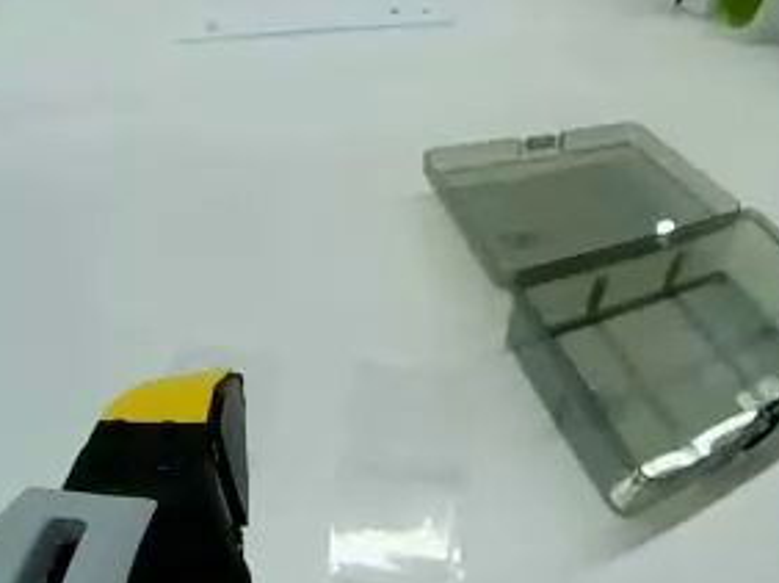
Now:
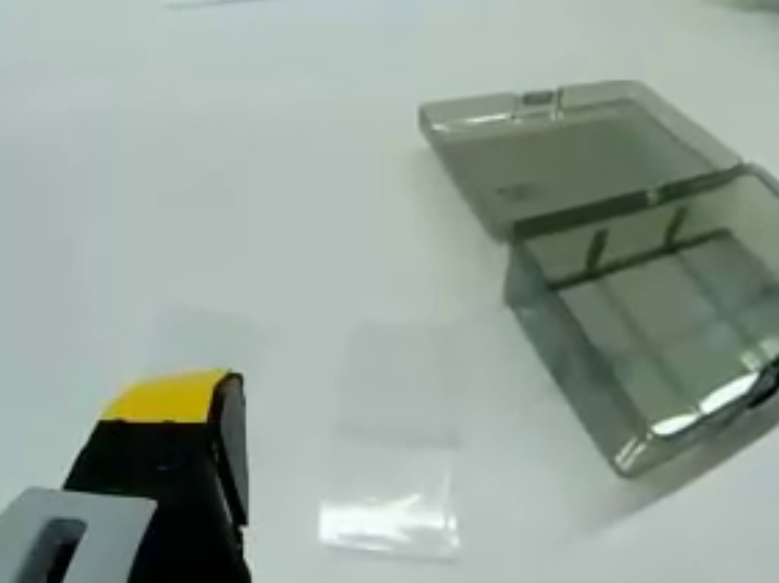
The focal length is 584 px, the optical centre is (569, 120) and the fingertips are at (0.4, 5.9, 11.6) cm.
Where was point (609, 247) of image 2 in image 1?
[608, 292]
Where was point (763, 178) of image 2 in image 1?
[761, 222]
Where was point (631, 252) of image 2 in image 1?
[630, 297]
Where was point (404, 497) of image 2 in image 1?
[409, 530]
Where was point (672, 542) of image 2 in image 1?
[668, 575]
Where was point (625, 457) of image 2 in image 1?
[622, 495]
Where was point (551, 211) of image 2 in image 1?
[554, 259]
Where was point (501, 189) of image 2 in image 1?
[504, 236]
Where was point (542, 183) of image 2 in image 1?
[545, 230]
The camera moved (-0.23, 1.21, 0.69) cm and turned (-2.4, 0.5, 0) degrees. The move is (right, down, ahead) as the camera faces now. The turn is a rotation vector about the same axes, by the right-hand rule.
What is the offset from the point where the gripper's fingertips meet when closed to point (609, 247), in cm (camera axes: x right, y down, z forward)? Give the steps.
In image 1: (608, 292)
Lens distortion: too large to triangulate
Depth ≈ 29.0 cm
Right of the camera = (x - centre x) * depth / focal length = (609 - 569) * 29.0 / 584 = 2.0 cm
Down from the camera = (y - centre y) * depth / focal length = (247 - 120) * 29.0 / 584 = 6.3 cm
Offset = (right, down, depth) - fingertips = (2.0, 6.3, 29.0) - (0.4, 5.9, 11.6) = (1.6, 0.4, 17.4) cm
Between the fingers? no
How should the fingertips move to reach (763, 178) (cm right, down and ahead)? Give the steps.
In image 1: (761, 222)
Lens distortion: too large to triangulate
Depth ≈ 31.9 cm
Right of the camera ≈ 11.1 cm
Down from the camera ≈ 3.3 cm
Offset = (right, down, depth) - fingertips = (11.1, 3.3, 31.9) - (0.4, 5.9, 11.6) = (10.7, -2.6, 20.3) cm
Between the fingers? no
